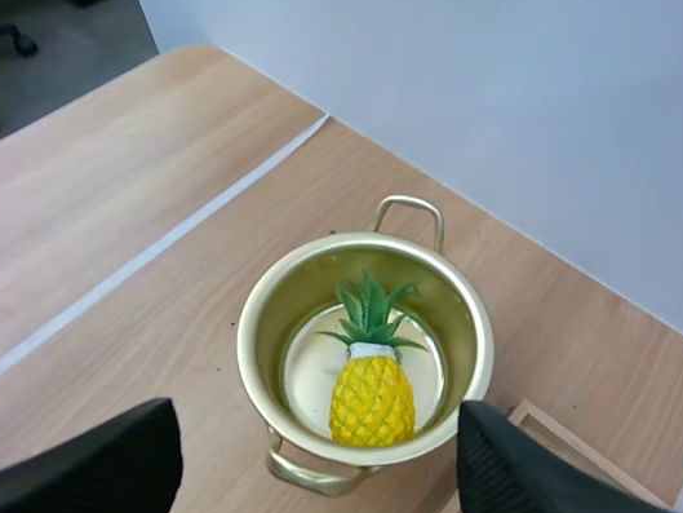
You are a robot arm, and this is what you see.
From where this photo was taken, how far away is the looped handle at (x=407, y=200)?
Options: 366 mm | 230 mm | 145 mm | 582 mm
366 mm
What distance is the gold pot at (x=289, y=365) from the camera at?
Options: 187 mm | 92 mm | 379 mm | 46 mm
379 mm
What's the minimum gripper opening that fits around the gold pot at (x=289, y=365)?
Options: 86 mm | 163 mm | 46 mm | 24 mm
163 mm
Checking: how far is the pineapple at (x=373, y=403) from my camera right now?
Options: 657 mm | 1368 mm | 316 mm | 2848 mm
316 mm
